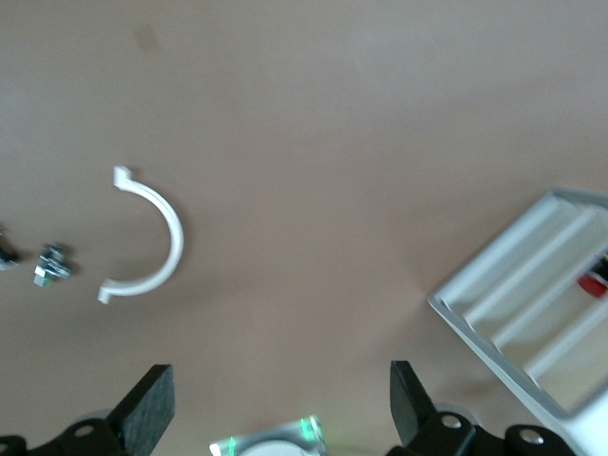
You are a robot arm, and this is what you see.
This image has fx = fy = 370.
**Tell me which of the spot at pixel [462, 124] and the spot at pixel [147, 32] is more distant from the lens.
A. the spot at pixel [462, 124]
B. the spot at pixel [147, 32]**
A

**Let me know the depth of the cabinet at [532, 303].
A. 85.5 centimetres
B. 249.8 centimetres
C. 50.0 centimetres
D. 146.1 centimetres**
C

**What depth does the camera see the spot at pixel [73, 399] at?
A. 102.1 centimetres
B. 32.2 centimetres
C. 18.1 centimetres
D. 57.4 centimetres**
D

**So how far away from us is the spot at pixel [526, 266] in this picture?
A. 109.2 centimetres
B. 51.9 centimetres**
B

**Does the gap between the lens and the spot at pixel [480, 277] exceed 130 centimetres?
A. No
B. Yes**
A

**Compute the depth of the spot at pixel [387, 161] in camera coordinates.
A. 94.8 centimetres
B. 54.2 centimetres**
B

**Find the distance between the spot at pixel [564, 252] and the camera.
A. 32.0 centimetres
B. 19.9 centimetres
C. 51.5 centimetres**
C

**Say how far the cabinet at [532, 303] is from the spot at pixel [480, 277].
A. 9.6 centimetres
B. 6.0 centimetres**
A

